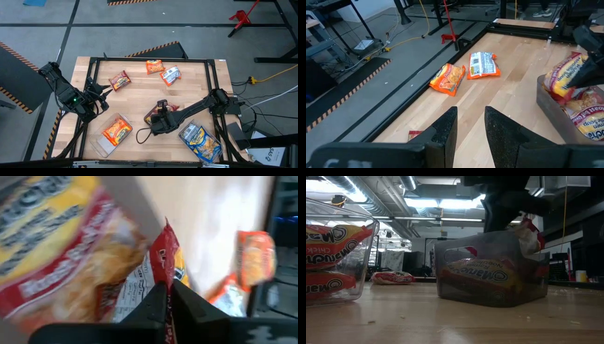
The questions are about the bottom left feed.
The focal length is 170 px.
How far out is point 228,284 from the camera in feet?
1.154

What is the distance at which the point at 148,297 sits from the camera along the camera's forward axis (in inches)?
3.11

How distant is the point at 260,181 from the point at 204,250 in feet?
0.822

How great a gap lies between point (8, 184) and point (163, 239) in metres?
0.131

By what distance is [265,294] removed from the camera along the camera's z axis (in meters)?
2.684

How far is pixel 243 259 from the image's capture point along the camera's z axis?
1.243 feet

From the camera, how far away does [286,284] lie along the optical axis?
278.4 centimetres

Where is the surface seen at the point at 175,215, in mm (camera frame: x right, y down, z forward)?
(39, -65, 244)

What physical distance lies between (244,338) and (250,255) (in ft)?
1.299

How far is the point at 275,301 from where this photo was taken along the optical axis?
8.794 ft

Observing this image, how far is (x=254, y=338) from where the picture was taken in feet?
0.116

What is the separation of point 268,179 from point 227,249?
0.754 feet

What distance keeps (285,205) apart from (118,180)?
3111 mm

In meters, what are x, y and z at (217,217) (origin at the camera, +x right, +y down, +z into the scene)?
(0.126, -0.079, 0.306)

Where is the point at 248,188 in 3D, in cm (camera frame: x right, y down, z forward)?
(21.8, -15.7, 36.0)

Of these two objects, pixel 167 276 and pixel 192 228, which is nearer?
pixel 167 276

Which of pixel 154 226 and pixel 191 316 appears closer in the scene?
pixel 191 316

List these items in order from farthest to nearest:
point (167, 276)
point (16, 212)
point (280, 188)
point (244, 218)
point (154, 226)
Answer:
point (280, 188) > point (244, 218) > point (154, 226) > point (16, 212) > point (167, 276)

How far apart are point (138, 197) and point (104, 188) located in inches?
1.73

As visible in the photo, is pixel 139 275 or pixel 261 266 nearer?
pixel 139 275

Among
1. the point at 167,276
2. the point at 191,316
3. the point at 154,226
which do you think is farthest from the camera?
the point at 154,226

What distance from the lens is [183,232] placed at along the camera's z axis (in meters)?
0.259

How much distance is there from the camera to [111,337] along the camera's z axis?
0.036m
